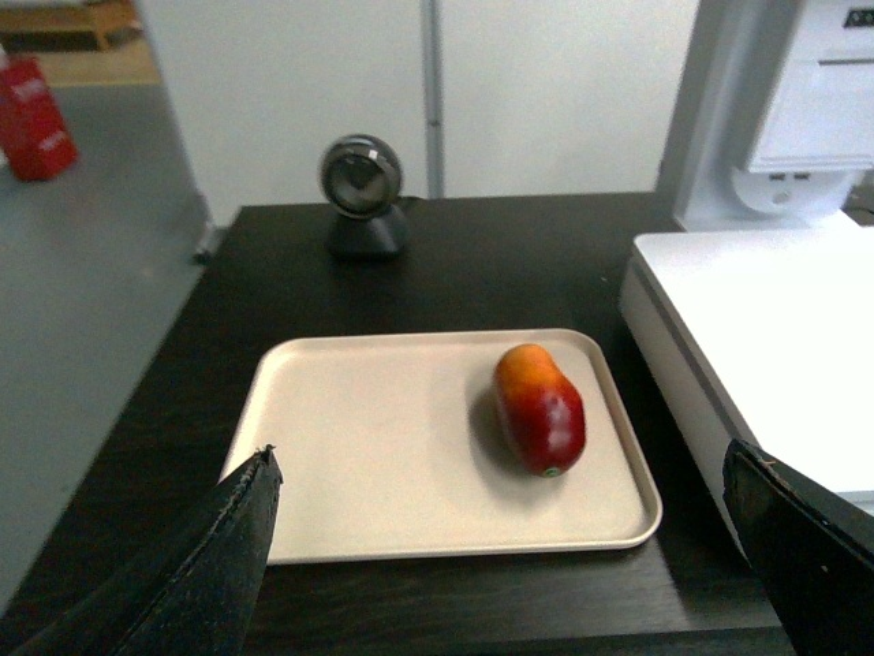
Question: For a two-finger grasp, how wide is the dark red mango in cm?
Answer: 5.8

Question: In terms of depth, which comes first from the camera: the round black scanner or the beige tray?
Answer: beige tray

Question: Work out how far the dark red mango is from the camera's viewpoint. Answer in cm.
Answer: 37.6

